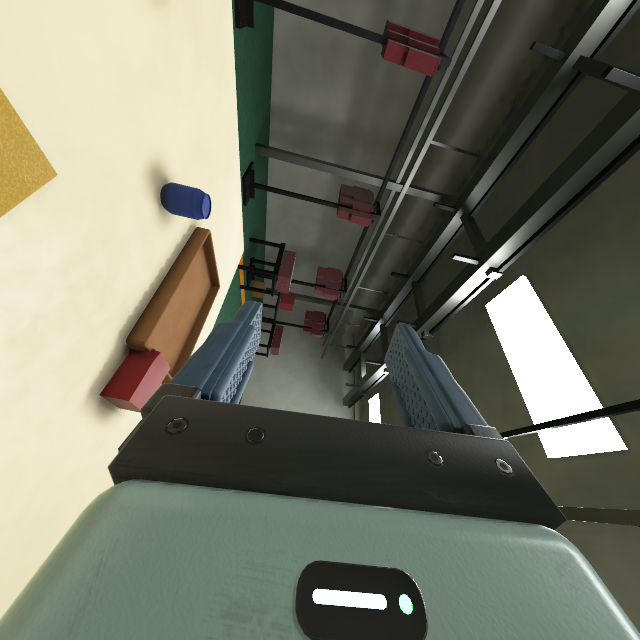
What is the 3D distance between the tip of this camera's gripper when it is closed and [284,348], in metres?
9.703

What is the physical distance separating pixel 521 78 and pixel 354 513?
6.563m

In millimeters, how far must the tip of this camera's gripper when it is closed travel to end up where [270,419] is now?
95

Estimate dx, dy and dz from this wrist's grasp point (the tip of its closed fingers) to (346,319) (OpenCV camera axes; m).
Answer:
(1.052, -0.028, 9.642)

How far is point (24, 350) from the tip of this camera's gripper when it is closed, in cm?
33.7

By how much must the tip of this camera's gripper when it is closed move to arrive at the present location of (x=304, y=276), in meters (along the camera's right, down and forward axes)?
(-0.512, -1.434, 7.904)

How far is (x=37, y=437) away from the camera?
29.5 centimetres

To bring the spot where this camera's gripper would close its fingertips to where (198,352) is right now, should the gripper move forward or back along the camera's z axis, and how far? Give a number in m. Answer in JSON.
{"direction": "back", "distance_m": 0.059}

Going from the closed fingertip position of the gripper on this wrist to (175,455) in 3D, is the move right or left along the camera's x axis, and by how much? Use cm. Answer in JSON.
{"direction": "left", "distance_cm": 3.4}

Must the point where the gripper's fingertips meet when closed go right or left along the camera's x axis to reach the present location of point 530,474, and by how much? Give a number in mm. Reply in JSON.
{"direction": "right", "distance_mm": 47}

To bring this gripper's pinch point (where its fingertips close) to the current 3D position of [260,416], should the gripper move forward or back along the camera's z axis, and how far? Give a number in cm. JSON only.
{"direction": "back", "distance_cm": 9.1}

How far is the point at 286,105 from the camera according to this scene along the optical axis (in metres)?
4.555

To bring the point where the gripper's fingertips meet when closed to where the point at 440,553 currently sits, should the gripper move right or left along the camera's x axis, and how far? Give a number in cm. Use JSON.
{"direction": "right", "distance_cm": 1.7}

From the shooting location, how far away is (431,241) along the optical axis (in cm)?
464.8

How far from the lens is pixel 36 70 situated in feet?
0.741

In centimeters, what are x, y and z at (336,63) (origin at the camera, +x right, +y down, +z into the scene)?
(27.3, -424.6, 406.8)

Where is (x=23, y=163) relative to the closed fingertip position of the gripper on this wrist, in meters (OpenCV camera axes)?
(-0.272, -0.150, 0.069)

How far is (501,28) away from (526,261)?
350.0 centimetres

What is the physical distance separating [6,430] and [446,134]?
6415 millimetres

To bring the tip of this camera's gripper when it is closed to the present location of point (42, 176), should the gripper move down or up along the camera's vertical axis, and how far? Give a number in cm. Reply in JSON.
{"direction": "up", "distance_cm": 14.8}
